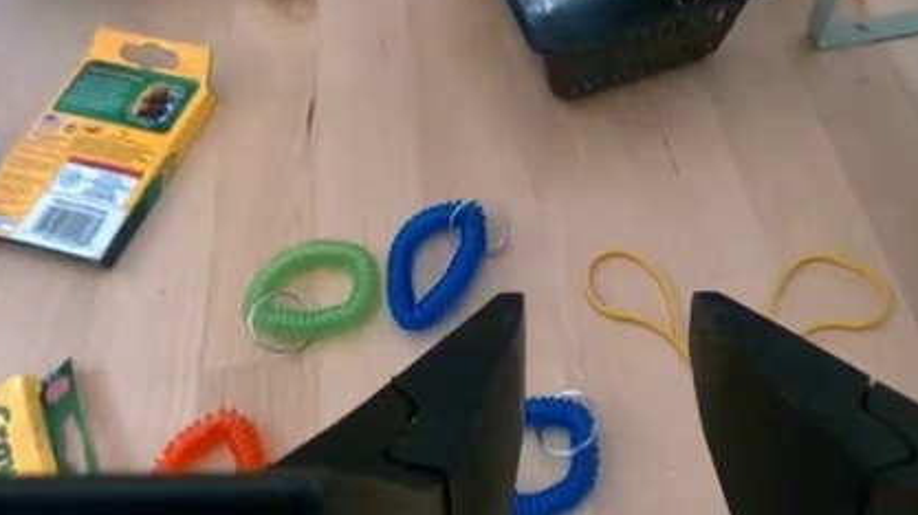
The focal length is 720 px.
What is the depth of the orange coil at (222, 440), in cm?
26.2
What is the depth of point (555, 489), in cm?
24.7
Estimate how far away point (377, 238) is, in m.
0.308
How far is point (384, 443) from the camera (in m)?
0.062
